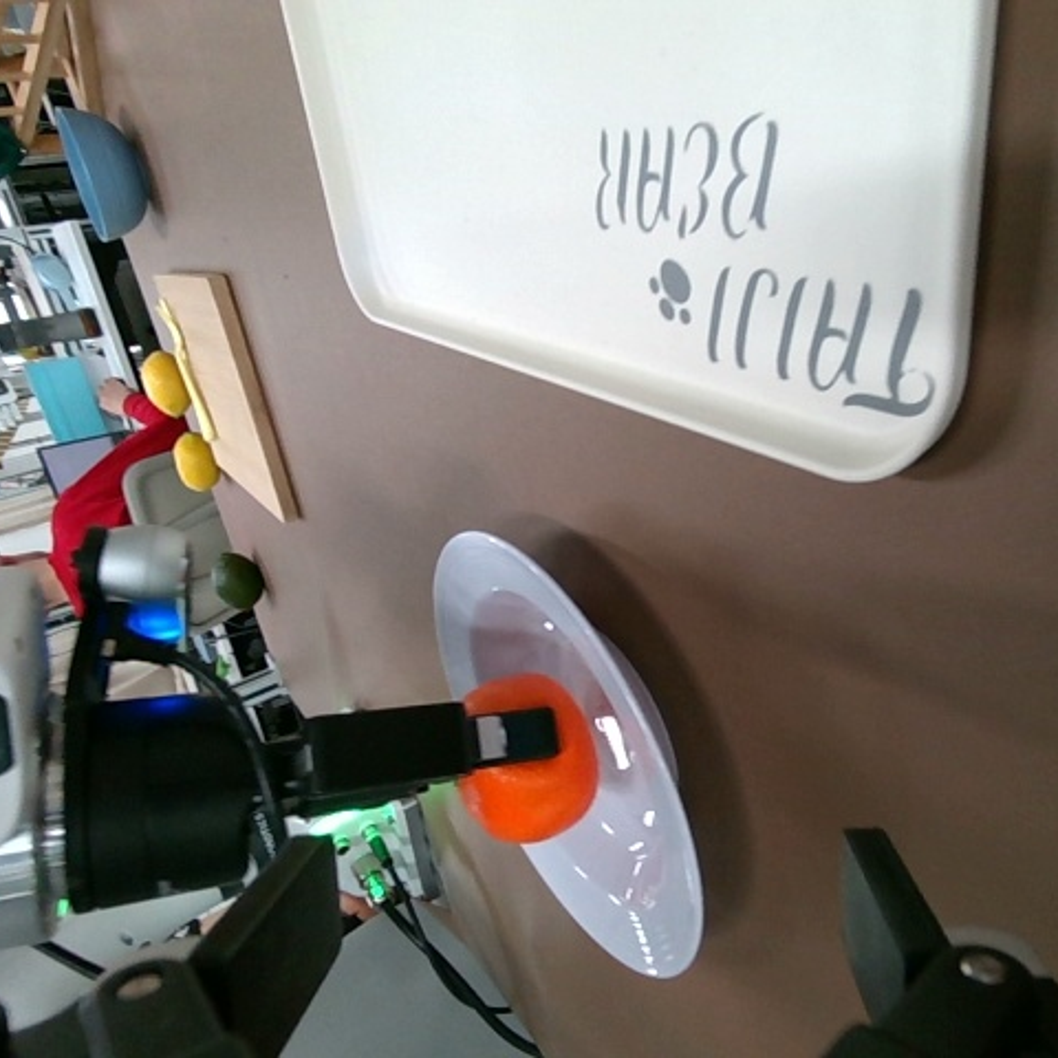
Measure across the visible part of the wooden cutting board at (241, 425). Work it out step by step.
Actual size: about 24.0 cm
Edge pixels: (189, 274), (271, 512)
Size in the image = sqrt((271 - 189)^2 + (512 - 274)^2) = 252 px
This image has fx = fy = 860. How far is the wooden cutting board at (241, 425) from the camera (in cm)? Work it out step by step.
Depth = focal length * actual size / size in the image = 860 * 24.0 / 252 = 81.9 cm
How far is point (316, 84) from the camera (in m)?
0.418
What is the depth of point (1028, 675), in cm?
20.7
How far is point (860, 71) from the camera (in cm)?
18.6
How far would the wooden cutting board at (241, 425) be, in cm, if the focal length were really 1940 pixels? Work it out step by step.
Depth = focal length * actual size / size in the image = 1940 * 24.0 / 252 = 184.8 cm
